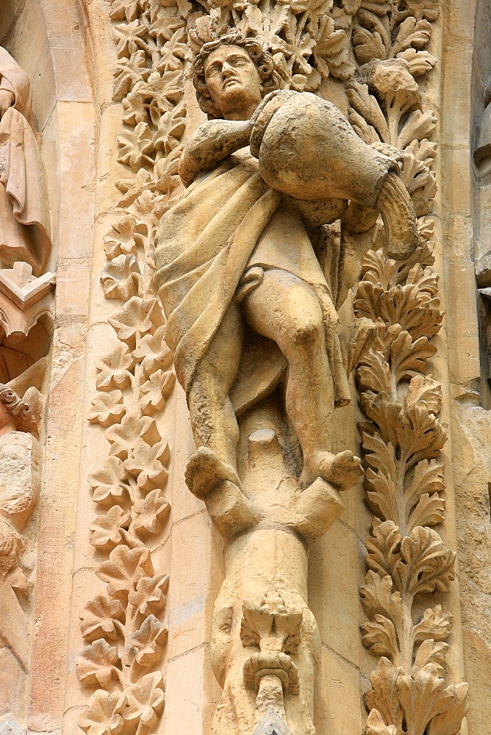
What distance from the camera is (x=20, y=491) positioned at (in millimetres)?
7596

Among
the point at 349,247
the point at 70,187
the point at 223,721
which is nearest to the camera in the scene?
the point at 223,721

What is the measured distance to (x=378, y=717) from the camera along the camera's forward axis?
21.8ft

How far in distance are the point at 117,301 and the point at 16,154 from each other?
92cm

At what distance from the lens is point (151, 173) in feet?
27.5

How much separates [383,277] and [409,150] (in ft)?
2.06

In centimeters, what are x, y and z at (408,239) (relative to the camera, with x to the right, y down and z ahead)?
(39, -30, 685)

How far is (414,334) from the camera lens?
784 centimetres

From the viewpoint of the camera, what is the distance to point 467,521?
7.61 metres

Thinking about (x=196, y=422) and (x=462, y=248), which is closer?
(x=196, y=422)

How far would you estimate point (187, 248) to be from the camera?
6971 mm

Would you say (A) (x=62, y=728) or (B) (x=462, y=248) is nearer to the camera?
(A) (x=62, y=728)

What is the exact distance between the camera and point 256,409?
6952mm

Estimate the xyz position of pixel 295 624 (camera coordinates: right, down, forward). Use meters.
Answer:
(0.11, 0.55, 6.17)

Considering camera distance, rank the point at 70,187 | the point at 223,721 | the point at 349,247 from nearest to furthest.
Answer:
1. the point at 223,721
2. the point at 349,247
3. the point at 70,187

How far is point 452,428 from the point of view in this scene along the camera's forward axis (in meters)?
7.86

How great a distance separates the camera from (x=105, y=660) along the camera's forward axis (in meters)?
6.95

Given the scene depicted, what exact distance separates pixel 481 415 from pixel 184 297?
53.4 inches

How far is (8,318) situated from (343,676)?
2.10m

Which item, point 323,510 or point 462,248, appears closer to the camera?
point 323,510

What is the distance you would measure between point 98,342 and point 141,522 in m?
0.92

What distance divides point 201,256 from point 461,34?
2552 mm

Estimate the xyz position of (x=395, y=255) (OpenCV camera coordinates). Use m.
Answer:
(0.36, -0.27, 6.86)
